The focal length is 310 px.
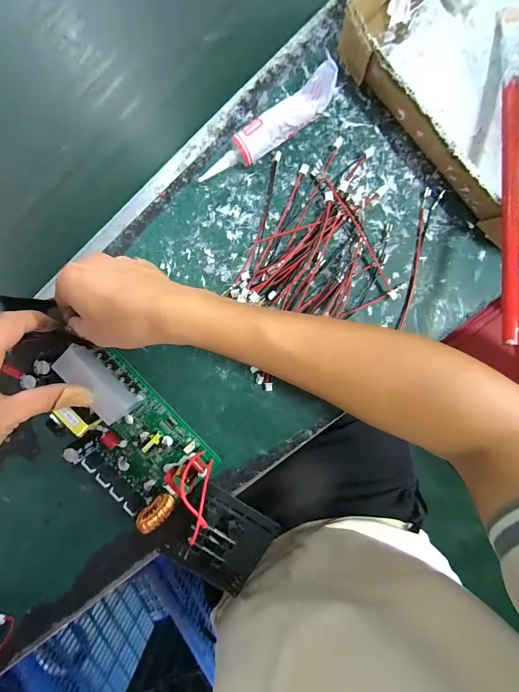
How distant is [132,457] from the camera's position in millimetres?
316

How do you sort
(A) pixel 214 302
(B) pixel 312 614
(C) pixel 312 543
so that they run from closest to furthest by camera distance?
(A) pixel 214 302 < (B) pixel 312 614 < (C) pixel 312 543

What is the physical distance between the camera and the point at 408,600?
9.43 inches

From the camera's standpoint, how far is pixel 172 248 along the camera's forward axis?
29.4cm

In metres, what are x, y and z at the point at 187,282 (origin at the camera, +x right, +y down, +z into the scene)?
(-0.070, -0.061, 0.296)

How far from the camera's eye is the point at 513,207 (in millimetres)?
230

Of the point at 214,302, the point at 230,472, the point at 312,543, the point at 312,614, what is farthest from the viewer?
the point at 312,543

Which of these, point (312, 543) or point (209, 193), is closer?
point (209, 193)

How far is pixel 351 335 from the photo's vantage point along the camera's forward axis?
0.643 ft

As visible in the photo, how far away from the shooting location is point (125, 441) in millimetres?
313

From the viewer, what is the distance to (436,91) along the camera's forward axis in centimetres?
26.3

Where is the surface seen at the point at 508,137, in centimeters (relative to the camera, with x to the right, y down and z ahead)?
(19.0, -15.9, 24.1)

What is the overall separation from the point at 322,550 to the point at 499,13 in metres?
0.531

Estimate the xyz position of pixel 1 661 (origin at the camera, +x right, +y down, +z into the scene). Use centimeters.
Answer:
(-29.5, 36.1, 33.9)

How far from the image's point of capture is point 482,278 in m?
0.279

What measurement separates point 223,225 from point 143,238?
0.079 meters

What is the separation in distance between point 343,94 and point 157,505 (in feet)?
1.333

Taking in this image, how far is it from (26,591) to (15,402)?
315 millimetres

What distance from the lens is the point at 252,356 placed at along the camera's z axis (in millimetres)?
215

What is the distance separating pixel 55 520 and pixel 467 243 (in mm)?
519

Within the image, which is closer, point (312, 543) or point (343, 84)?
point (343, 84)

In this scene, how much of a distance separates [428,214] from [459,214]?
0.027 m
